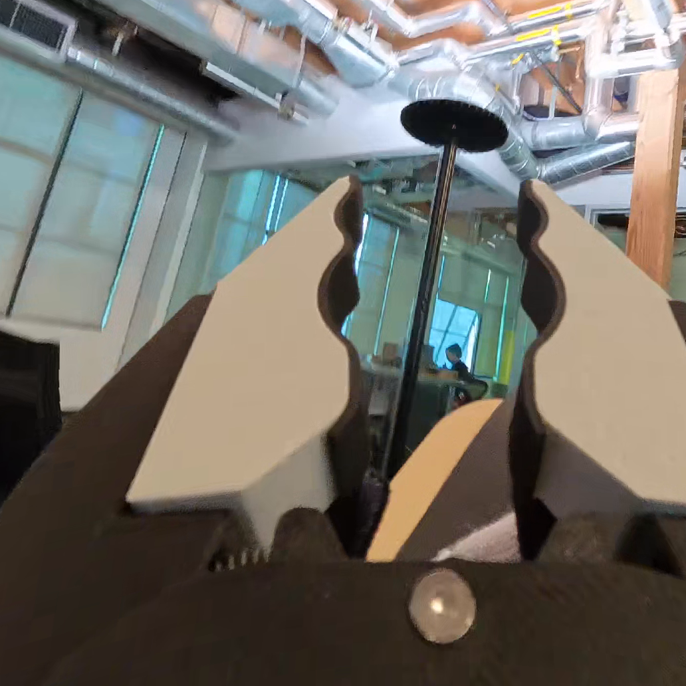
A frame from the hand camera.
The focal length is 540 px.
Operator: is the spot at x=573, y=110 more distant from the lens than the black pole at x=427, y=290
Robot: Yes
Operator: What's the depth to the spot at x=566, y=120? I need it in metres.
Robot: 3.21 m
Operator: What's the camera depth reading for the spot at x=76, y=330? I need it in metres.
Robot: 5.26 m
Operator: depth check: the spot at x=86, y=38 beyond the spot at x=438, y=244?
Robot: Yes
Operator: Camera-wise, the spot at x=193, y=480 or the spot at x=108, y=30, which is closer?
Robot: The spot at x=193, y=480
